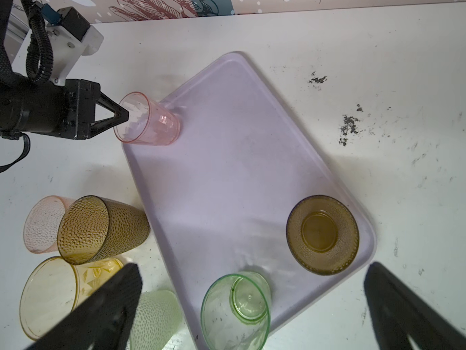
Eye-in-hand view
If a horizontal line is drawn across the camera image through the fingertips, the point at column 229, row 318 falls below it.
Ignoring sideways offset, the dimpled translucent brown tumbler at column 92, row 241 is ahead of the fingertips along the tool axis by 6.8 inches.
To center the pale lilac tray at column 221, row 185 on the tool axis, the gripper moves 1.8 inches left and 5.2 inches down.
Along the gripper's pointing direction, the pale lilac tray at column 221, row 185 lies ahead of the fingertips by 9.2 inches.
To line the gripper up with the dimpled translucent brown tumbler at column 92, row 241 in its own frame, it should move 9.0 inches left and 7.0 inches down.
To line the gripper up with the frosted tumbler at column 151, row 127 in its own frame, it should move 5.9 inches left and 1.9 inches down.
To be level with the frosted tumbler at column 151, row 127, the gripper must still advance 10.2 inches.
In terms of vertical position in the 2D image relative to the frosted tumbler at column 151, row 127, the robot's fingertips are further down.
